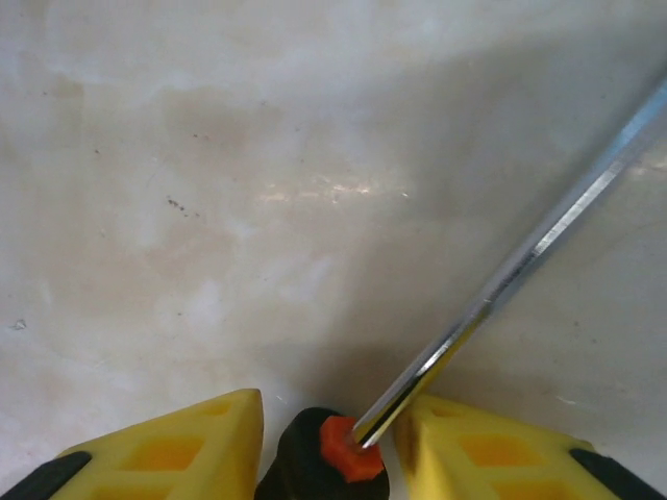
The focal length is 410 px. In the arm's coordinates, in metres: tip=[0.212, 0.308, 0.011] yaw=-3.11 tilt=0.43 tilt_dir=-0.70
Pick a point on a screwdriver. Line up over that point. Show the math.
Screwdriver: at (327, 458)
Spot straight below the gripper: (336, 409)
Gap right in the picture ≈ 0.002 m
Gap up in the picture ≈ -0.005 m
Picture right, in the arm's axes = (cos(yaw), sin(yaw)) = (cos(-3.11), sin(-3.11)) = (-1.000, -0.032)
Picture up, in the arm's axes = (-sin(yaw), cos(yaw)) = (0.032, -1.000)
Move = gap right × picture right + gap up × picture up = 0.002 × (-1.000, -0.032) + (-0.005) × (0.032, -1.000) = (-0.002, 0.005) m
New position = tip + move = (0.212, 0.308) + (-0.002, 0.005) = (0.210, 0.313) m
Distance to move = √((-0.002)² + 0.005²) = 0.005 m
Lined up before moving (within 0.02 m)? 0.005 < 0.02, so yes
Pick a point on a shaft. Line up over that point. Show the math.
Shaft: at (644, 127)
Spot straight below the gripper: (336, 409)
Gap right in the picture ≈ 0.055 m
Gap up in the picture ≈ 0.059 m
Picture right, in the arm's axes = (cos(yaw), sin(yaw)) = (cos(-3.11), sin(-3.11)) = (-1.000, -0.032)
Picture up, in the arm's axes = (-sin(yaw), cos(yaw)) = (0.032, -1.000)
Move = gap right × picture right + gap up × picture up = 0.055 × (-1.000, -0.032) + 0.059 × (0.032, -1.000) = (-0.053, -0.061) m
New position = tip + move = (0.212, 0.308) + (-0.053, -0.061) = (0.159, 0.247) m
Distance to move = √((-0.053)² + (-0.061)²) = 0.081 m
Lined up before moving (within 0.02 m)? 0.081 ≥ 0.02, so no
